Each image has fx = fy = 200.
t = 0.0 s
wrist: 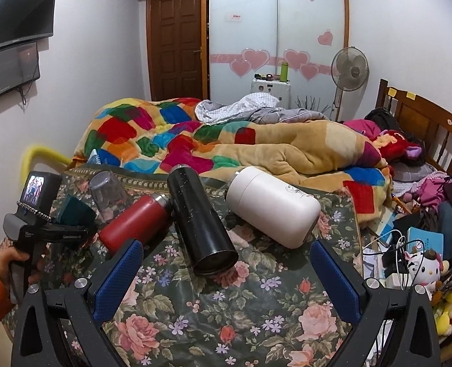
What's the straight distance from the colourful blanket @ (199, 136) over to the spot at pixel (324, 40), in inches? Just about 73.9 inches.
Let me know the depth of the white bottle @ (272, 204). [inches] It's about 10.2 inches away.
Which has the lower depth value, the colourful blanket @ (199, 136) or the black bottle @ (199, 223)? The black bottle, I think.
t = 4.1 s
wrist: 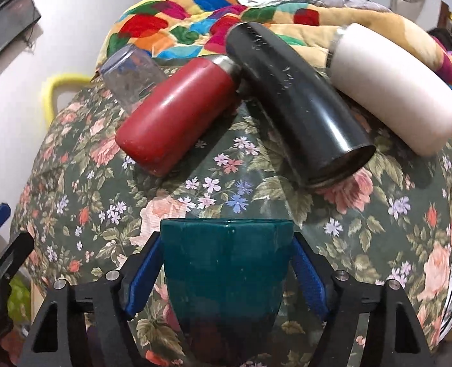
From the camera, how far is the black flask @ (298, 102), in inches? Somewhere near 4.5 inches.
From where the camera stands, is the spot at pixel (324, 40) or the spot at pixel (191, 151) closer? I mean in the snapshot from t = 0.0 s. The nearer one is the spot at pixel (191, 151).
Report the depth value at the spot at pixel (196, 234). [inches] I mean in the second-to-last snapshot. 9.4 inches.
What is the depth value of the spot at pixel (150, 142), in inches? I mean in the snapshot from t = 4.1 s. The spot at pixel (150, 142) sits about 5.3 inches away.
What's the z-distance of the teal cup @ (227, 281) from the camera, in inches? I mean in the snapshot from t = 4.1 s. Close to 3.4 inches.
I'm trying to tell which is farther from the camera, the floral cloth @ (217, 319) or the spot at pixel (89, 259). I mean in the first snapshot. The spot at pixel (89, 259) lies farther out.
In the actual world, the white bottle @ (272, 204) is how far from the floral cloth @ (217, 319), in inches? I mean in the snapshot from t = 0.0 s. It's about 6.6 inches.
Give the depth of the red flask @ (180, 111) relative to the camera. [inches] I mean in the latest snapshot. Maybe 5.6 inches.
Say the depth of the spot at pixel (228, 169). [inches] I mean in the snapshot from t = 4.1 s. 6.6 inches from the camera.
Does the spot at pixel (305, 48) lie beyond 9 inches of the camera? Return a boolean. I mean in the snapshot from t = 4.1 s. true
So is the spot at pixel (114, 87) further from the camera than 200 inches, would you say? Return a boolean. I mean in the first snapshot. false
